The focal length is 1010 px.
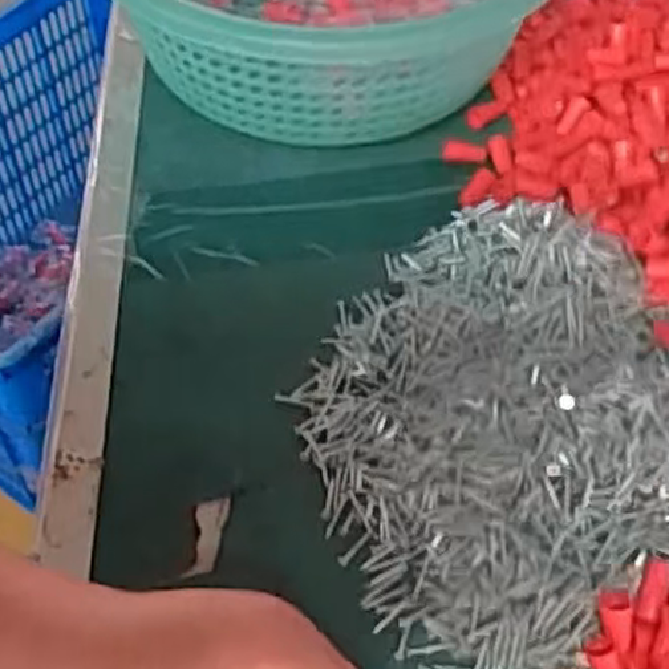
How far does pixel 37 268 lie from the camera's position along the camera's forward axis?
5.044 feet

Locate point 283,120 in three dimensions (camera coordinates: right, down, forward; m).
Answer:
(-0.028, -0.113, 0.534)

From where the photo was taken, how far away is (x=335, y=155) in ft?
1.833

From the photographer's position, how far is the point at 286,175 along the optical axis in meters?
0.548

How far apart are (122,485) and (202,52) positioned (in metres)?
0.218

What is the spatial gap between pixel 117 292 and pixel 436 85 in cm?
19.3

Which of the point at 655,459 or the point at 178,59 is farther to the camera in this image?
the point at 178,59

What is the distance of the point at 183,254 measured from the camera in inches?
20.12

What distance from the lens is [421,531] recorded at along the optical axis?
1.352 ft

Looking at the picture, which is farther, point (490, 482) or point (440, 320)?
point (440, 320)

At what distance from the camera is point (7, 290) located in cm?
151.7

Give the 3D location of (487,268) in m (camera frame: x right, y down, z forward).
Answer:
(0.071, -0.031, 0.483)

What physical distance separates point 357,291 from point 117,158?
0.516 feet

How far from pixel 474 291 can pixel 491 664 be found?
17.3cm

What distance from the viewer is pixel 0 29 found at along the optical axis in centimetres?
132.3

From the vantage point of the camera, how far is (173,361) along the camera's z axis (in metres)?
0.475

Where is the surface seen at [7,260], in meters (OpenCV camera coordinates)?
(-0.514, -0.116, 1.552)

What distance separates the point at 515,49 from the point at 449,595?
341 mm

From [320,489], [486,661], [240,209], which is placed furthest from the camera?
[240,209]

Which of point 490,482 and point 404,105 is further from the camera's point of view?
point 404,105

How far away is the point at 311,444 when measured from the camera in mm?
443

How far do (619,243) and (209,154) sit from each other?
0.222m

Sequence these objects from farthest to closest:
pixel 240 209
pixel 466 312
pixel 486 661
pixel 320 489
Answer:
pixel 240 209, pixel 466 312, pixel 320 489, pixel 486 661
